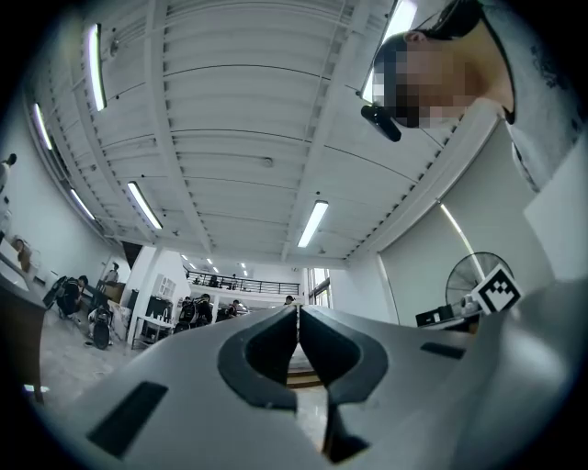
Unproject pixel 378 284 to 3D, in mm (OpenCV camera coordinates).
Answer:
(1823, 1061, 2677)

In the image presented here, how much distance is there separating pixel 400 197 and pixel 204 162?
3.218 metres

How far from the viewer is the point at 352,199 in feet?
7.186

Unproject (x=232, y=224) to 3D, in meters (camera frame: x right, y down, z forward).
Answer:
(-1.289, -0.237, 2.669)

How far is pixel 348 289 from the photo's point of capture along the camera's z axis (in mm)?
3720

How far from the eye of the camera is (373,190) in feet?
6.616

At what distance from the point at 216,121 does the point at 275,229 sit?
2.067 m

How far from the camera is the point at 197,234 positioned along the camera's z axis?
2.620 m

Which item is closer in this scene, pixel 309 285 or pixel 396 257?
pixel 396 257

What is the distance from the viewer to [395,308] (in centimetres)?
228.8

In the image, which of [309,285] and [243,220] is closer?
[243,220]

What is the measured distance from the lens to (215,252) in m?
3.255

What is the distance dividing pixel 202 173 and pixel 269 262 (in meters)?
2.521

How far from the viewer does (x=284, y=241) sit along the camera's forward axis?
304.7cm

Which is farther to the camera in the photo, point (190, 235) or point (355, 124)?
point (190, 235)

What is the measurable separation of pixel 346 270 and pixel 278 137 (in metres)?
3.742

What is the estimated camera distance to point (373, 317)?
261.9 cm
